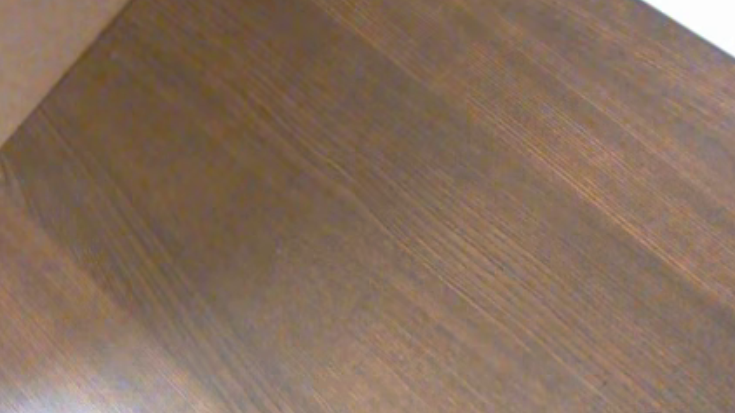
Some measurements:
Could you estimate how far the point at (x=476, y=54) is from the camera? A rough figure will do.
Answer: ~44 cm
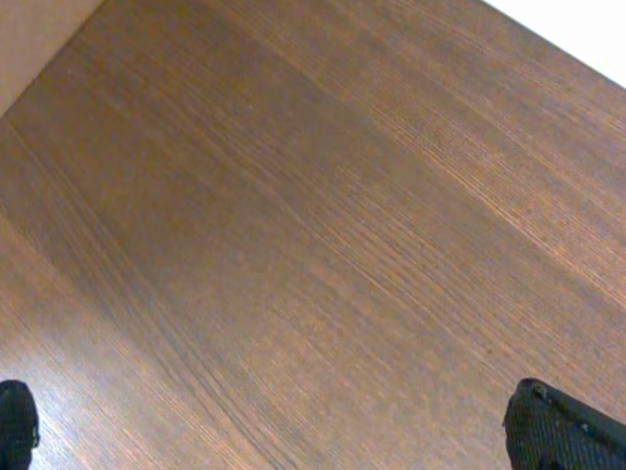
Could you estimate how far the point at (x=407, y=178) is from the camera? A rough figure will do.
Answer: ~41 cm
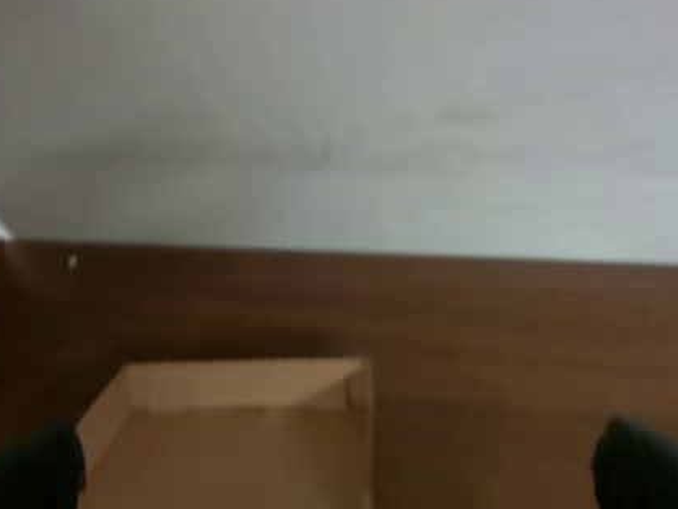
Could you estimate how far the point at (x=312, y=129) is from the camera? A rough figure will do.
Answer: ~43 cm
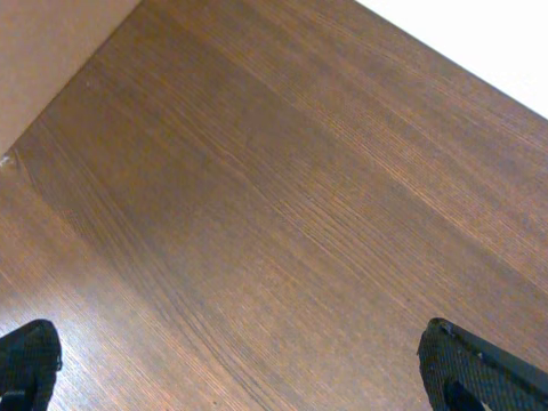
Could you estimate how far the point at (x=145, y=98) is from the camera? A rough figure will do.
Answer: ~45 cm
